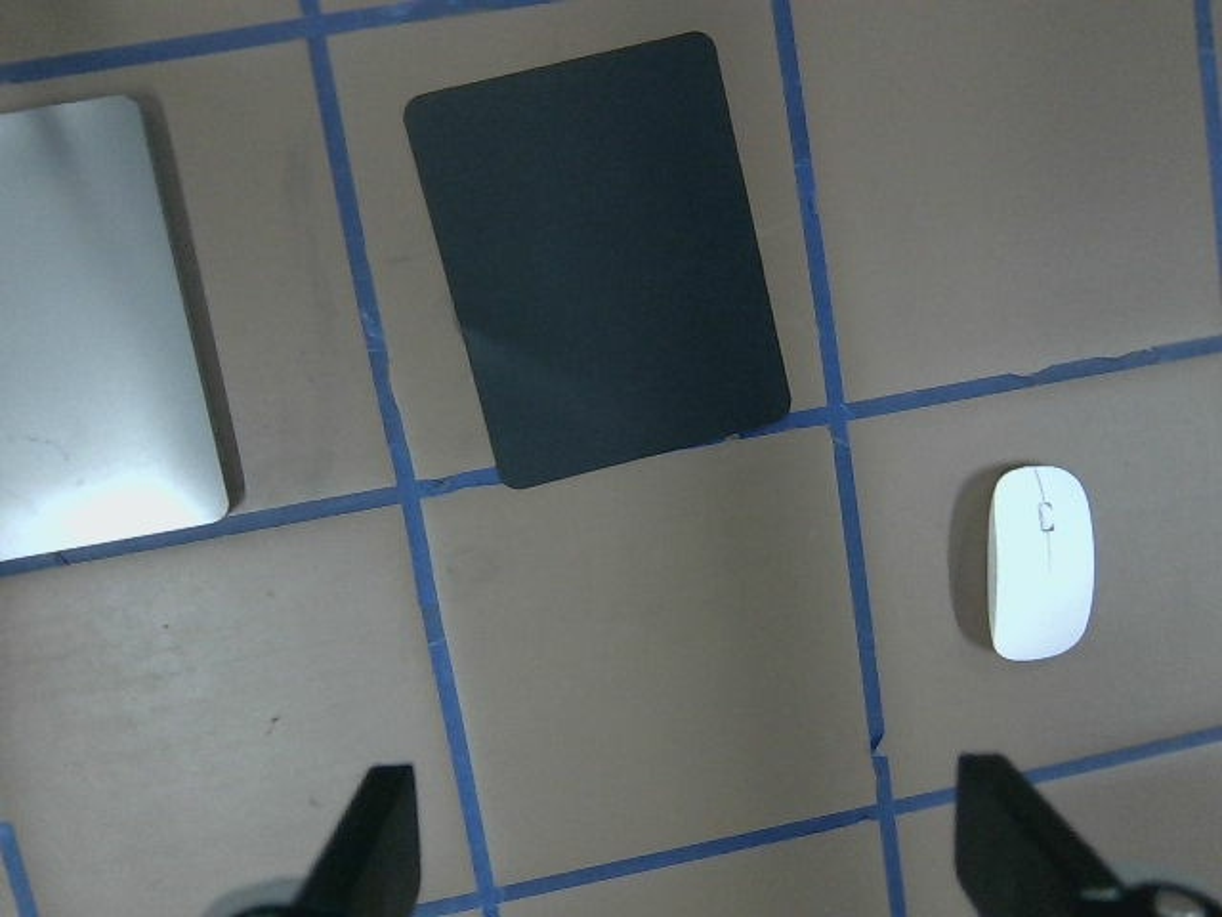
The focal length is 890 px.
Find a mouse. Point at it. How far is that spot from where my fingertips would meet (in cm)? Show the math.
Where the fingertips would meet: pixel (680, 778), depth ~ 16.0 cm
Mouse: pixel (1041, 533), depth ~ 49.3 cm
Forward = object depth - fingertip depth = 49.3 - 16.0 = 33.3 cm
Right of the fingertips ~ 22.5 cm
Down from the fingertips ~ -1.6 cm
Distance = sqrt(forward**2 + right**2 + down**2) = sqrt(33.3**2 + 22.5**2 + (-1.6)**2) = 40.2 cm
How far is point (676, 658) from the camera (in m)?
0.50
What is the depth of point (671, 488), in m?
0.49
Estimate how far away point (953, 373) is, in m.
0.50
